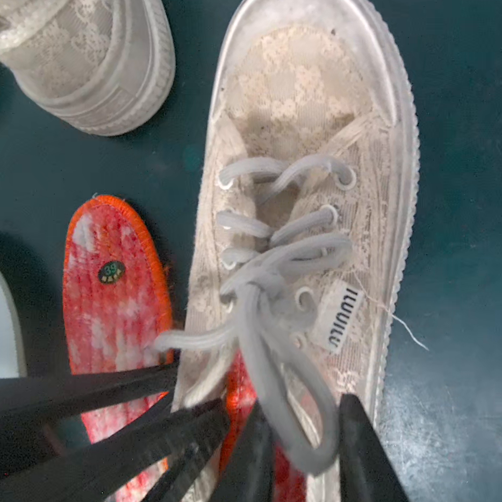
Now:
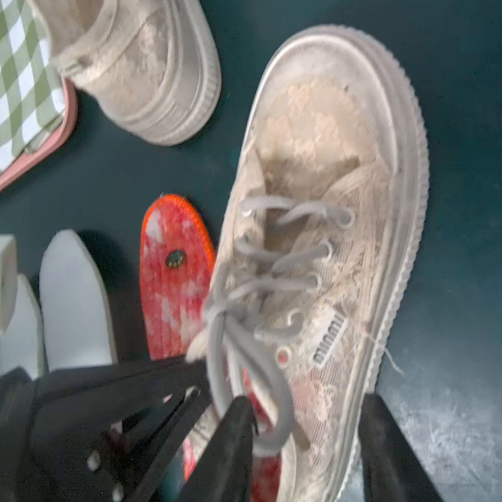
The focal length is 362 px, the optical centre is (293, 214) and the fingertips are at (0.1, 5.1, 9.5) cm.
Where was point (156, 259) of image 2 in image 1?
[85, 271]
